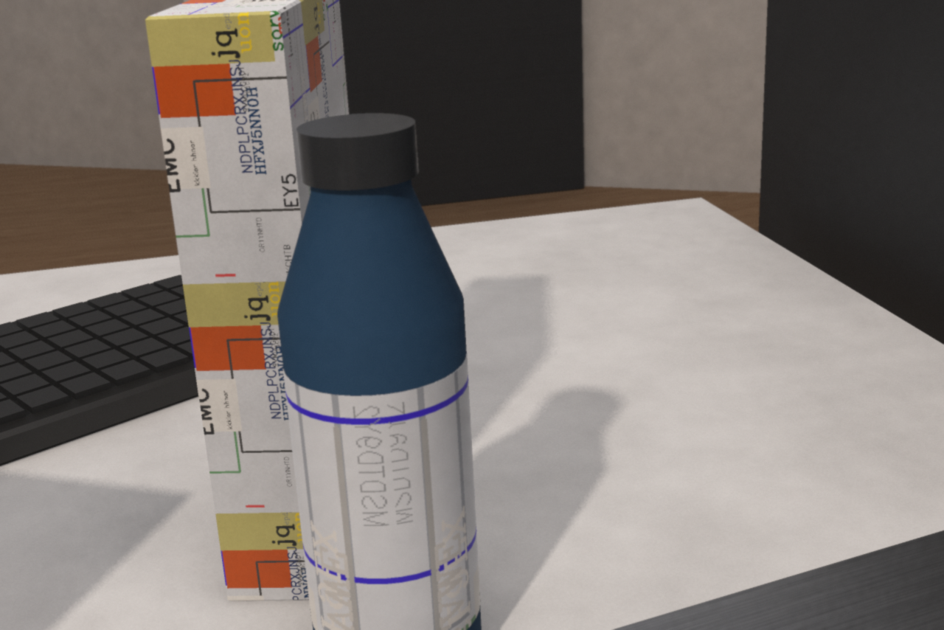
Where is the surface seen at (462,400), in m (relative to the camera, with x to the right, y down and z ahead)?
(-0.003, 0.023, 0.315)

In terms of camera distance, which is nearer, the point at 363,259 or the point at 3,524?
the point at 363,259

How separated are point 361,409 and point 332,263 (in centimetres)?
3.8

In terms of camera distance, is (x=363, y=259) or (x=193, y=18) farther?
(x=193, y=18)

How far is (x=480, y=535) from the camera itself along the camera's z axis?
41.1 cm

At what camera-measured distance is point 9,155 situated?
424.6 cm

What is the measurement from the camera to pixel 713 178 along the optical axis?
11.278ft

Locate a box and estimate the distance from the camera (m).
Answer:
(244,246), 0.337 m

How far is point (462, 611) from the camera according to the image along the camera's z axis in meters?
0.332

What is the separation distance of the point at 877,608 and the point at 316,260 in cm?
19.0

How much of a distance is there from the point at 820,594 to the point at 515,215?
298.0 centimetres

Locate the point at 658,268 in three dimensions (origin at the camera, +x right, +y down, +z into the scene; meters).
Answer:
(0.106, -0.027, 0.672)

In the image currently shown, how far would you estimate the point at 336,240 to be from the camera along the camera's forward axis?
29.3cm

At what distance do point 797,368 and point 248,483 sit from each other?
0.274m

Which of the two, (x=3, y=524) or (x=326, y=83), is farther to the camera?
(x=3, y=524)

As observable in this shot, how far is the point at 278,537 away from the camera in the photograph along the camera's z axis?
1.217 ft

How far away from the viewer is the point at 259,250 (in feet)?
1.107

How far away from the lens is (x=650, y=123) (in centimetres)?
344.2
